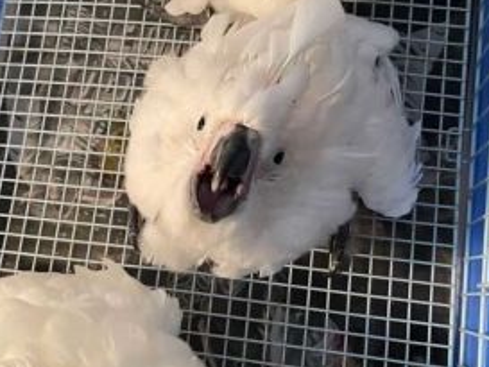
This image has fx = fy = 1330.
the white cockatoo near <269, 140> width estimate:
14 cm
